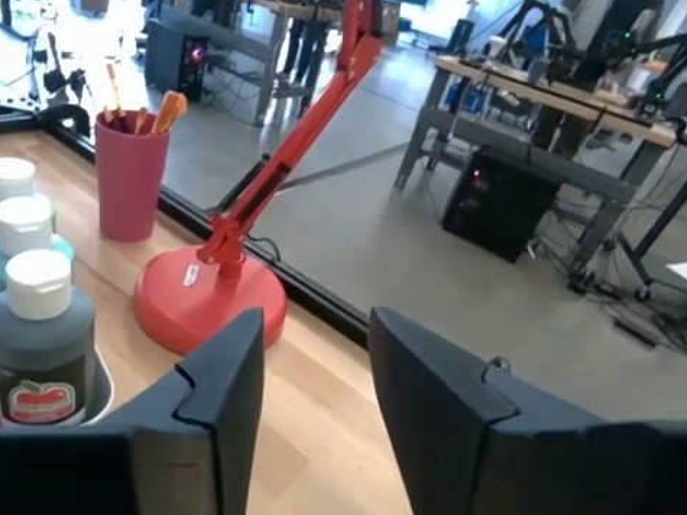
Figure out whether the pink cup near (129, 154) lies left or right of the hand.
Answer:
Left.
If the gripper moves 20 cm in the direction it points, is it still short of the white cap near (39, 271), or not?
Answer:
No.
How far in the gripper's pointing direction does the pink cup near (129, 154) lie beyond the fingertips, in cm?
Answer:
37.7 cm.
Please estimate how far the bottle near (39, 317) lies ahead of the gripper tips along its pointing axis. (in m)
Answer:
0.096 m.
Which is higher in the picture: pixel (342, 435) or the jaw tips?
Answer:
The jaw tips.
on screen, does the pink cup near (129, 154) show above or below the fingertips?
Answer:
Above.
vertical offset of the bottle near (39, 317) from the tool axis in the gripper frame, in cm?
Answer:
Down: 5.0 cm.
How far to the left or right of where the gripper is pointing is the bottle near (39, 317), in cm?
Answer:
Left: 12.3 cm.
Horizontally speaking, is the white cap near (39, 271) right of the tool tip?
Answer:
No.
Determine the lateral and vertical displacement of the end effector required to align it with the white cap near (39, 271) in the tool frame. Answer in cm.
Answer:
Left: 12.1 cm, down: 2.8 cm.
